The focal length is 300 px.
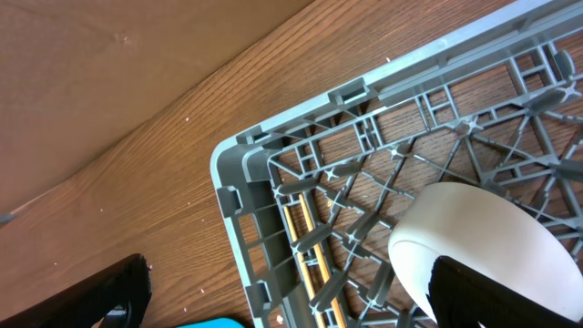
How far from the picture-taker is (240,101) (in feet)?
1.298

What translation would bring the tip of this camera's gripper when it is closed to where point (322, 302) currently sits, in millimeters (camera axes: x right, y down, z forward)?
(33, 101, 192)

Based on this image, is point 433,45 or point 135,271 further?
point 433,45

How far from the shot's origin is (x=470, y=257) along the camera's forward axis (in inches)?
6.81

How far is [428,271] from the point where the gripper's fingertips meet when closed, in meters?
0.147

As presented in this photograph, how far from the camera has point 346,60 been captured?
12.84 inches

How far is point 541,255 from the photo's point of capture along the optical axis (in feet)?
0.538

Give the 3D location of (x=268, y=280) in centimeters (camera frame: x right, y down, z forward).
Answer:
(-2.0, 11.6, 29.3)

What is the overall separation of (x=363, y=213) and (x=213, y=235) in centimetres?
22.1

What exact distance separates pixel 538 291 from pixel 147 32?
372mm

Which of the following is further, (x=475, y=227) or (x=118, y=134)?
(x=118, y=134)

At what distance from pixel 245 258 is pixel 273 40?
26.1 cm

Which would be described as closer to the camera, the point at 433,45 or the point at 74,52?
the point at 433,45

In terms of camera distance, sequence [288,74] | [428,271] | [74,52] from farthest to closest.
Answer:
1. [288,74]
2. [74,52]
3. [428,271]

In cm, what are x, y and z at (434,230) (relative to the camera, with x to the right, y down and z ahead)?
(9.3, 4.4, 18.9)

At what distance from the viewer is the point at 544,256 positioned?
0.537 ft

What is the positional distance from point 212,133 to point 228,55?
10.9 cm

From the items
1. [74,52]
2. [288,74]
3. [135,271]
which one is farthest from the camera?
[288,74]

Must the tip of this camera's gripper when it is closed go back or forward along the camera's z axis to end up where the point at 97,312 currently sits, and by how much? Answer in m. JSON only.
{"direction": "back", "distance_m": 0.024}

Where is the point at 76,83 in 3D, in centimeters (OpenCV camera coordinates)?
(-24.2, -9.0, 33.2)

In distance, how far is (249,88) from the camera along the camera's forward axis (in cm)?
38.9

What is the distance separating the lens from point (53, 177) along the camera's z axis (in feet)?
1.881

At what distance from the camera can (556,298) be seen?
16.3cm

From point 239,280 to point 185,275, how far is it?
0.104 meters

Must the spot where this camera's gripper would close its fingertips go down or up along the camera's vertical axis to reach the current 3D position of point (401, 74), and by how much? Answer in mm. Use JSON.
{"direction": "up", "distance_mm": 101}

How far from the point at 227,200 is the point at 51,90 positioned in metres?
0.242

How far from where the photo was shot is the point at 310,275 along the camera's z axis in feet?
1.099
